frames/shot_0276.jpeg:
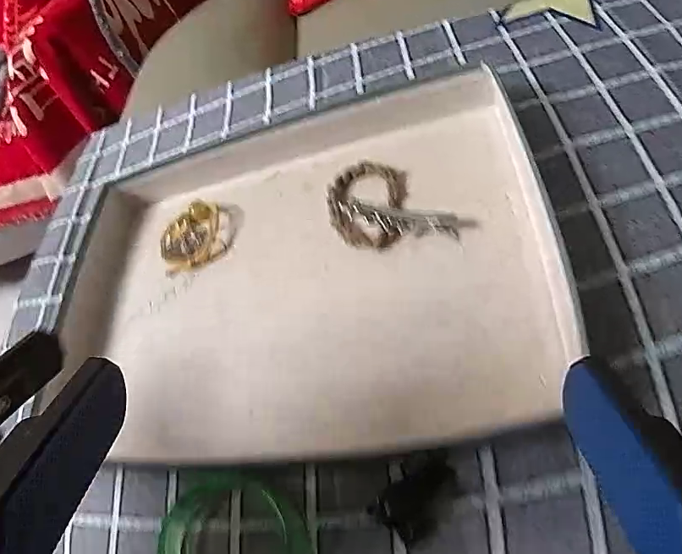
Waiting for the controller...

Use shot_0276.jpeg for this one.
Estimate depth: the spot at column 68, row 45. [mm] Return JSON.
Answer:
{"answer_mm": 719}
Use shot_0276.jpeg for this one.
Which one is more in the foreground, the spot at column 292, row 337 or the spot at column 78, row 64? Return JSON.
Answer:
{"answer": "spot at column 292, row 337"}
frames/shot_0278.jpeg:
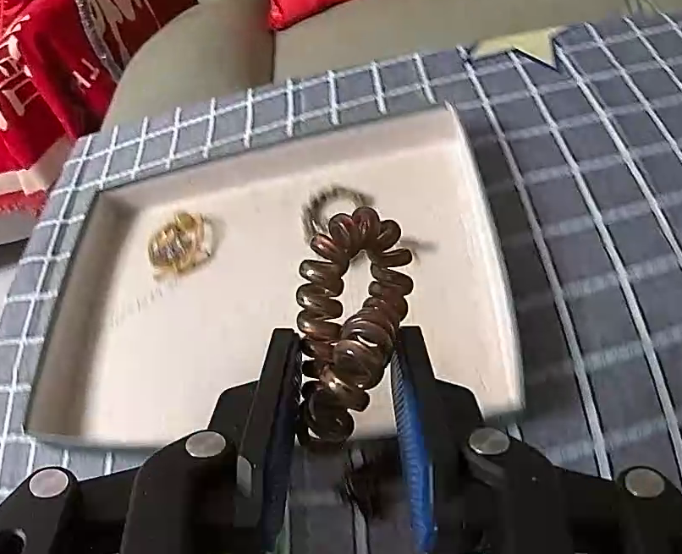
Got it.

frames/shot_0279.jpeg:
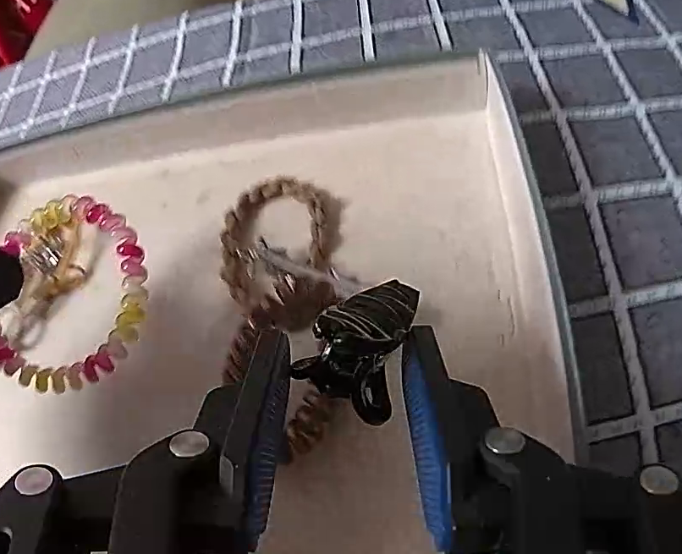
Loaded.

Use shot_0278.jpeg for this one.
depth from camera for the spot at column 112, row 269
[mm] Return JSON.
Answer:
{"answer_mm": 376}
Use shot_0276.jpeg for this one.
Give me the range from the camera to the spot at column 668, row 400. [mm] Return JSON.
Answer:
{"answer_mm": 179}
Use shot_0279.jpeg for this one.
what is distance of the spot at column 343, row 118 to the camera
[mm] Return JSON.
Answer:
{"answer_mm": 213}
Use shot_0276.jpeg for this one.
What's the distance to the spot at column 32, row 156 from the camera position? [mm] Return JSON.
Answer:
{"answer_mm": 820}
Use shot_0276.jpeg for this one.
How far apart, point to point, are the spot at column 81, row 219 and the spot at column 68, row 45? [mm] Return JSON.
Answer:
{"answer_mm": 502}
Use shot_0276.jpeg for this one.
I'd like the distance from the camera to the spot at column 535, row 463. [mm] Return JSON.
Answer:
{"answer_mm": 191}
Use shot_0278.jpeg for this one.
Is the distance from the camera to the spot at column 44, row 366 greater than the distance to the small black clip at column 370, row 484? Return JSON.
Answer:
{"answer": true}
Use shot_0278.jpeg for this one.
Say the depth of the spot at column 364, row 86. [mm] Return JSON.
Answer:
{"answer_mm": 416}
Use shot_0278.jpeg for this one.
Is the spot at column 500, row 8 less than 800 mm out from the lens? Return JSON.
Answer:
{"answer": true}
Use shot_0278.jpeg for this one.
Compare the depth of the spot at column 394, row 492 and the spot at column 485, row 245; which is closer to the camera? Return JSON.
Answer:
{"answer": "spot at column 394, row 492"}
